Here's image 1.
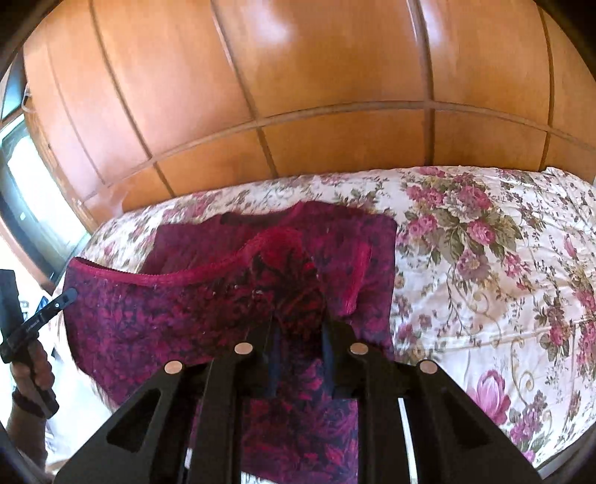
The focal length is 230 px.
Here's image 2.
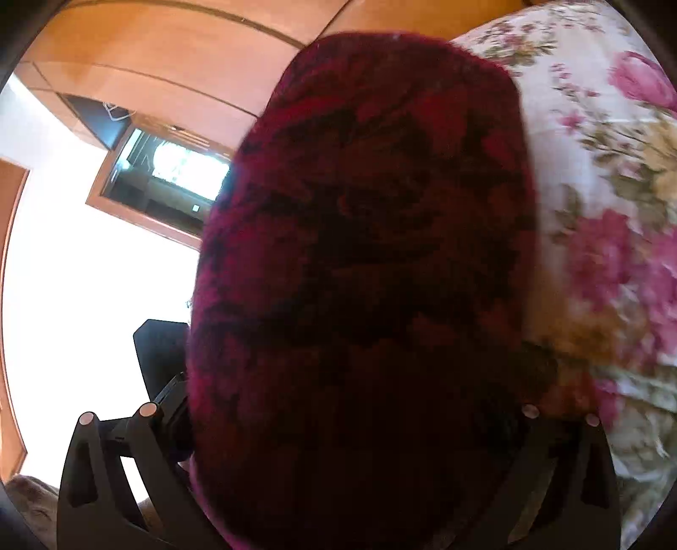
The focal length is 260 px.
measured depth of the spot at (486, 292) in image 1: 0.224m
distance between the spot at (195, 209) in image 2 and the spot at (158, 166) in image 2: 0.774m
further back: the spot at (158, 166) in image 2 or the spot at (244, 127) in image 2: the spot at (158, 166) in image 2
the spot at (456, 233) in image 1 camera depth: 0.300m
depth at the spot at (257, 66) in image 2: 0.434m
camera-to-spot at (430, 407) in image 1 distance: 0.046m
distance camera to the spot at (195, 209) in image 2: 2.664m
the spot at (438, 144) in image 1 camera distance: 0.430m
